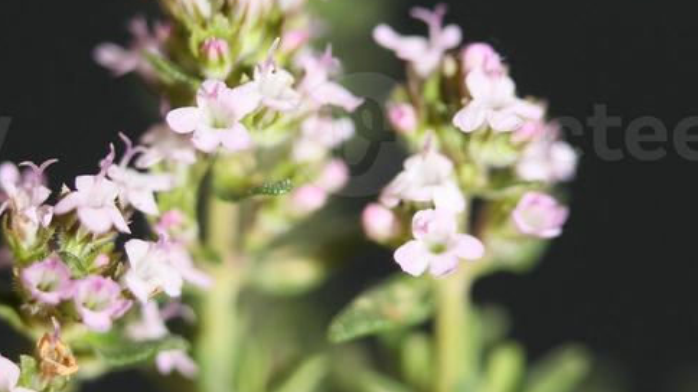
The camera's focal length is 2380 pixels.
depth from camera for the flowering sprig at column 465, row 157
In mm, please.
It's about 141 millimetres away.
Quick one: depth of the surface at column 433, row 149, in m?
It's about 0.140 metres away.
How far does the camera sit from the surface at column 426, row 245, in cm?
I'd say 13.7 centimetres.
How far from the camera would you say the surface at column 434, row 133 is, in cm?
Approximately 14.2 centimetres.
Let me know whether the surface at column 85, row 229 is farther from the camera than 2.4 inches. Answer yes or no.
yes
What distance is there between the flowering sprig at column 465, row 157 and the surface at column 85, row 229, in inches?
About 0.9 inches, straight-line.
